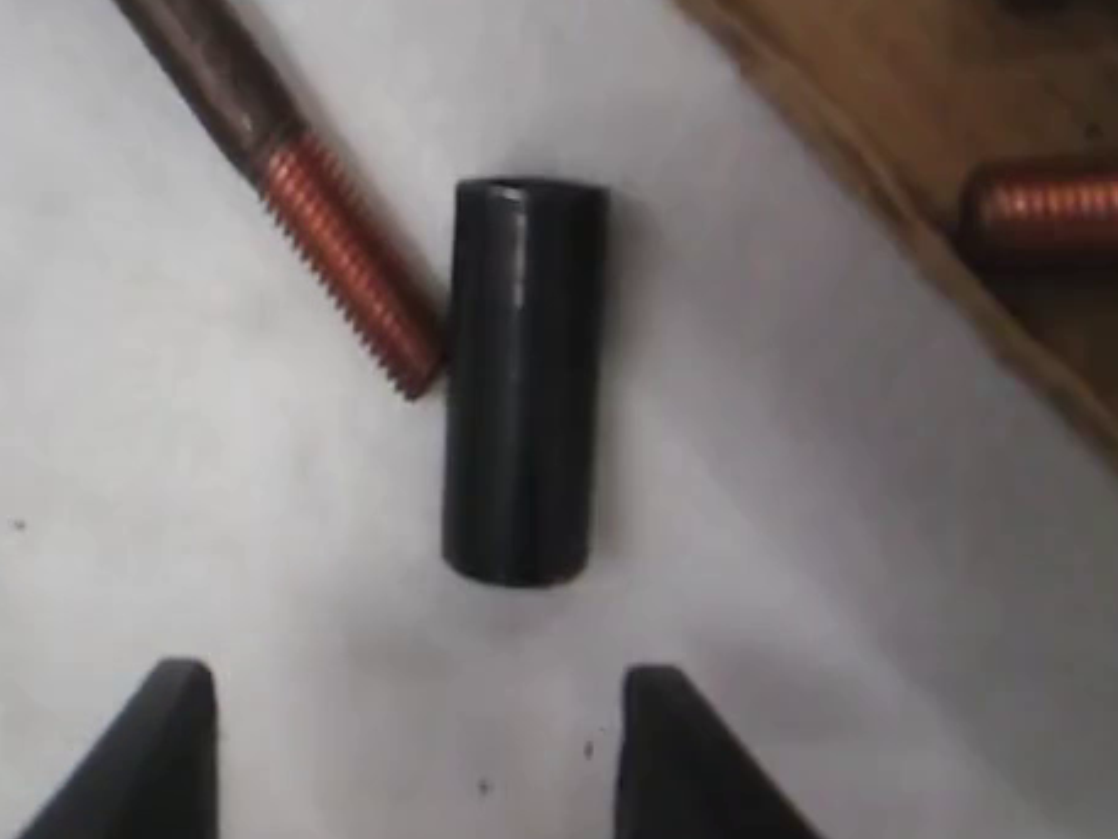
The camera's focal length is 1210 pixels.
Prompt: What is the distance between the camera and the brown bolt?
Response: 132mm

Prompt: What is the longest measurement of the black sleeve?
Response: 42mm

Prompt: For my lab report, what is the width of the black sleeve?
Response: 16mm

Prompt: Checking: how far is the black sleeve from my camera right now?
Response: 125mm

